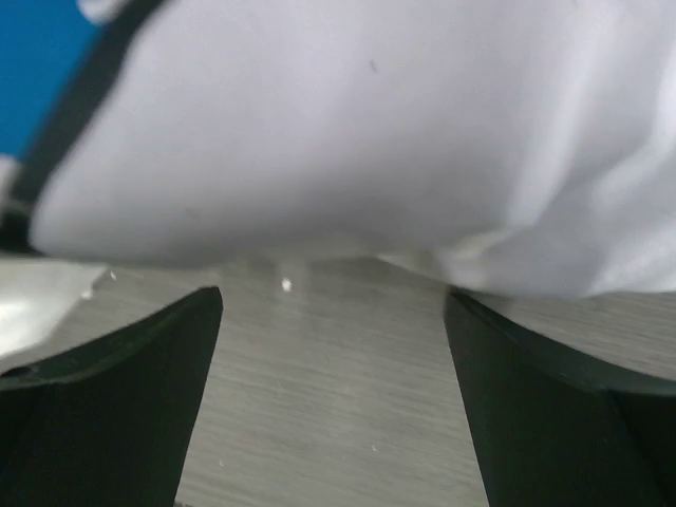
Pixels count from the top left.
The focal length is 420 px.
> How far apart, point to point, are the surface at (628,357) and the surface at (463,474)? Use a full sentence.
The straight-line distance between the surface at (628,357) and the surface at (463,474) is 94 mm.
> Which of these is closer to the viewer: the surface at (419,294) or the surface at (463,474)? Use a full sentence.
Between the surface at (463,474) and the surface at (419,294), the nearer to the camera turns out to be the surface at (419,294).
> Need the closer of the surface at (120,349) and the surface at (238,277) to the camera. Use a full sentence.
Comparing the surface at (120,349) and the surface at (238,277), the smaller distance from the camera belongs to the surface at (120,349).
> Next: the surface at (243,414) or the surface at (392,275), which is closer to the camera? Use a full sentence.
Out of the surface at (243,414) and the surface at (392,275), closest to the camera is the surface at (392,275).
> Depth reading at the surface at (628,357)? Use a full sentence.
From the lens, the surface at (628,357) is about 146 mm away.
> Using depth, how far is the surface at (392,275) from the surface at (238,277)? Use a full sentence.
From the surface at (392,275) to the surface at (238,277) it is 62 mm.
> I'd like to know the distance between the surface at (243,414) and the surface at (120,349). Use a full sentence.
The Euclidean distance from the surface at (243,414) to the surface at (120,349) measures 134 mm.
